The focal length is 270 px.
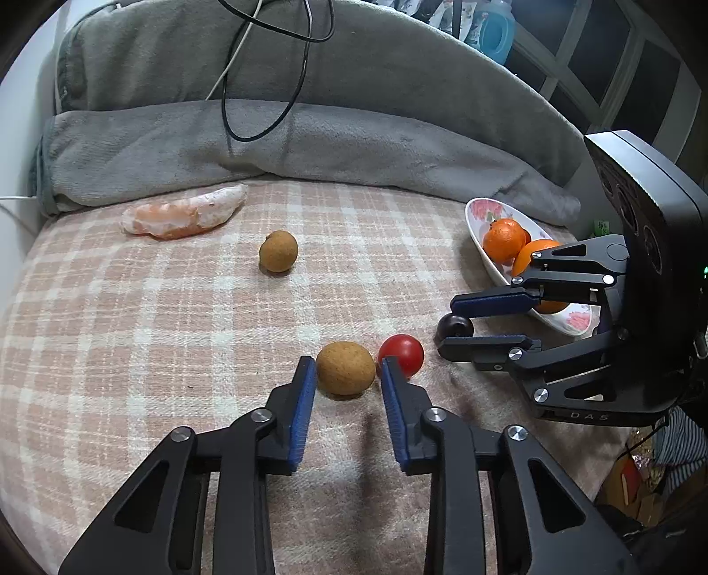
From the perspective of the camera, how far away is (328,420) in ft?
0.41

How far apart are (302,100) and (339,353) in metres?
0.25

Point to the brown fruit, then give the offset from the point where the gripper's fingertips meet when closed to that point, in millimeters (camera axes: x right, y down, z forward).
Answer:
(344, 368), offset (-2, -1, -9)

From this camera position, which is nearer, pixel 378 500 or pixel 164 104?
pixel 378 500

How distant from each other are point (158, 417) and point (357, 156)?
26.4 cm

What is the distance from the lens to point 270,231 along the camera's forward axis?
0.20 m

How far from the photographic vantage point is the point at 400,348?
5.47 inches

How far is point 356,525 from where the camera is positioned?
0.299 feet

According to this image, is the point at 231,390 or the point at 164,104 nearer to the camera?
the point at 231,390

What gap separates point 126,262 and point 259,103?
0.18 metres

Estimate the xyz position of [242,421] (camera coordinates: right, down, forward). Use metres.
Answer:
(-0.033, 0.040, 0.074)

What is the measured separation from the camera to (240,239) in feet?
0.60

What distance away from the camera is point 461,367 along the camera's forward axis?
16.4cm

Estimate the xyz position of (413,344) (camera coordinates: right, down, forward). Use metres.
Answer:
(0.035, 0.027, 0.142)

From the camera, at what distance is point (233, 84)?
189mm

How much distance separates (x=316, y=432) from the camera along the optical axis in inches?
4.63

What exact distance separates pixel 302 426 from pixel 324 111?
258mm

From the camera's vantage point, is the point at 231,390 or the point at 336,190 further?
the point at 336,190
